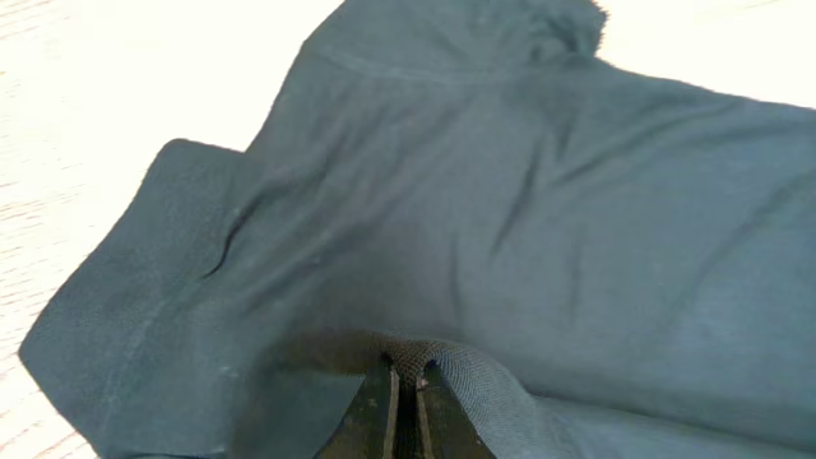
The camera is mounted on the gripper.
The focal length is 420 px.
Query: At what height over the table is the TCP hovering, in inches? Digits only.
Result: 5.8
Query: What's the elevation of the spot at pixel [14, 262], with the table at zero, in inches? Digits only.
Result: 0.0
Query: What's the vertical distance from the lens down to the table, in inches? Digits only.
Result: 9.8
